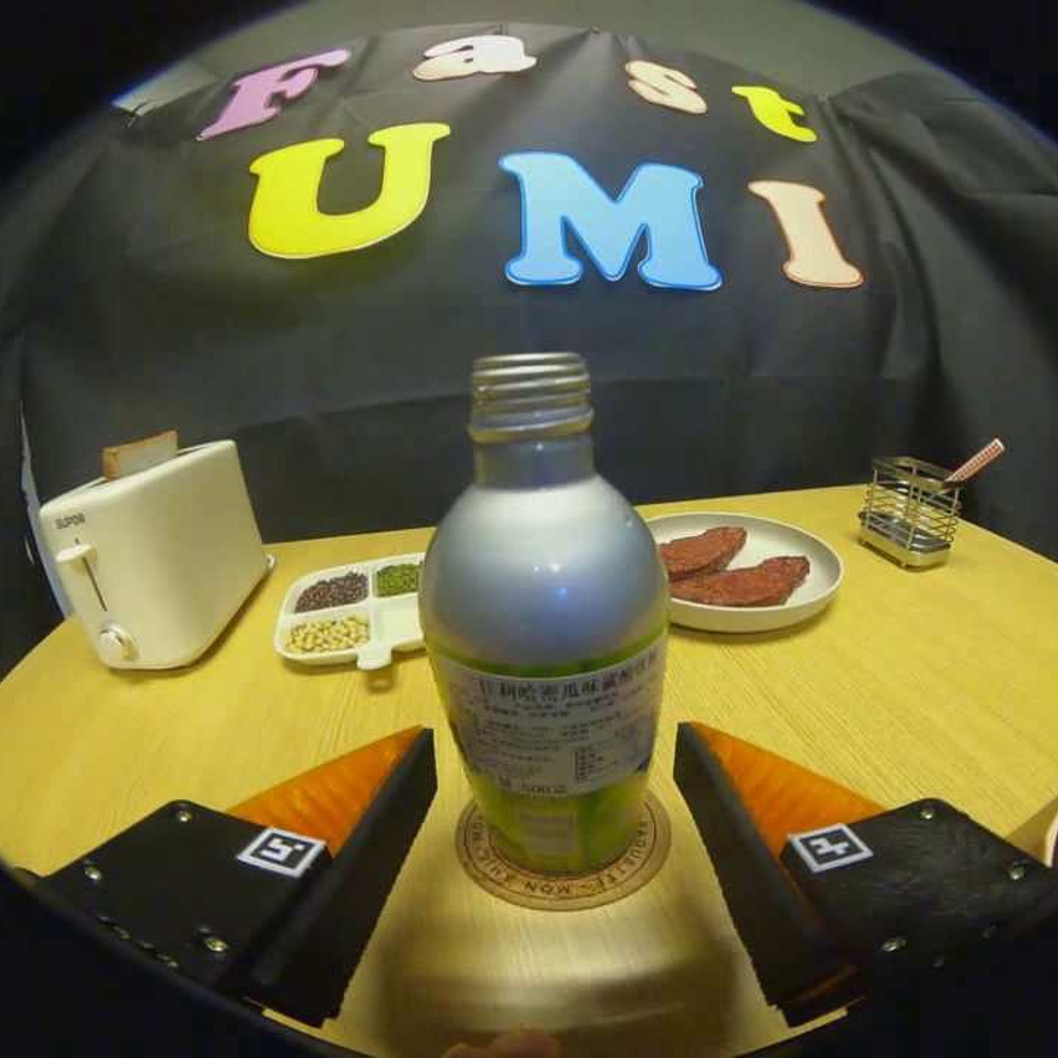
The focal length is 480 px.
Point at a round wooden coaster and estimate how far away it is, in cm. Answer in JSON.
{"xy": [540, 891], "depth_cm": 13.3}
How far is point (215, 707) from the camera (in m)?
0.230
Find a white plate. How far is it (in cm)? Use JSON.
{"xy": [775, 541], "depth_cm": 41.4}
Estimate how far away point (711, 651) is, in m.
0.282
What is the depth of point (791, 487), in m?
0.734
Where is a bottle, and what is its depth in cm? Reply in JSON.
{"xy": [540, 570], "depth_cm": 9.0}
